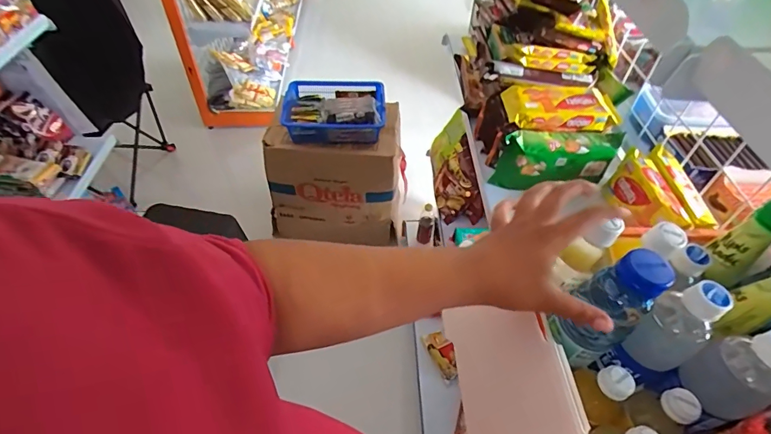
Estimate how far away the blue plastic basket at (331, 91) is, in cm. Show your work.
Opposite edges: (280, 111), (386, 113)
Real span ≈ 36.5 cm
Apparent span = √((386 - 280)² + (113 - 111)²) = 106 px
Focal length ≈ 410 px
Distance = focal length × real span / apparent span = 410 × 36.5 / 106 = 141.2 cm
